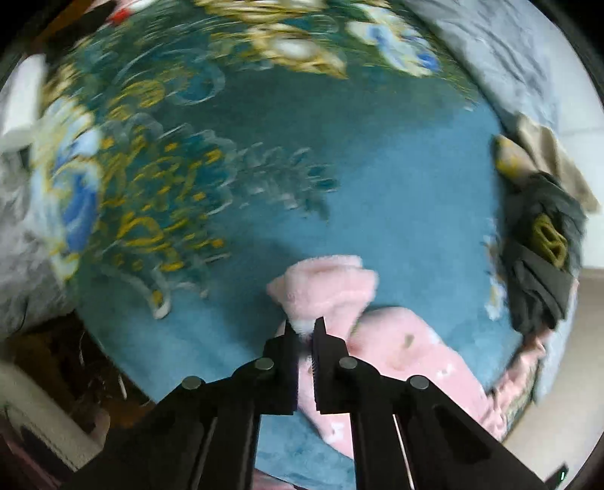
Taking depth into account, pixel (x=448, y=218) and pixel (x=133, y=137) are 35.9 centimetres apart.
Taking depth into account, pixel (x=107, y=231) and pixel (x=183, y=249) are 8.0 centimetres apart.
Taking depth into account, pixel (x=396, y=301) and pixel (x=275, y=247) are 13.6 centimetres apart.
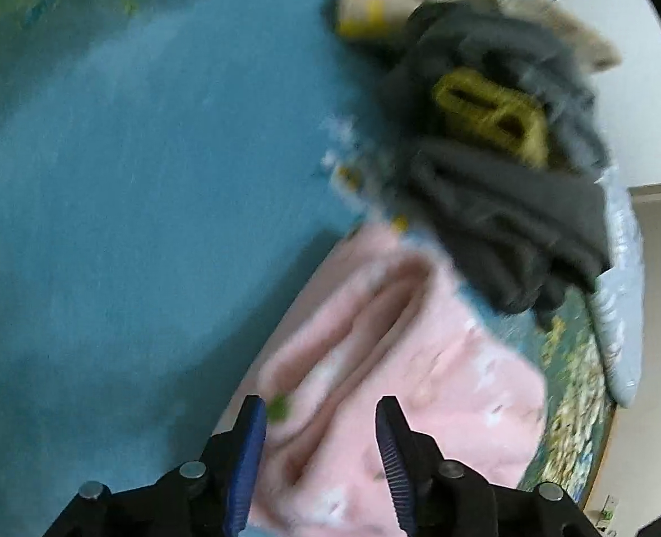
Taking depth into account, pixel (x=347, y=43) and pixel (x=189, y=35) are 16.8 centimetres apart.
Taking depth into account, pixel (x=159, y=334) and pixel (x=143, y=384) are 3.4 centimetres apart.
Taking depth into account, pixel (x=57, y=136) and pixel (x=424, y=448) are 27.0 centimetres apart.
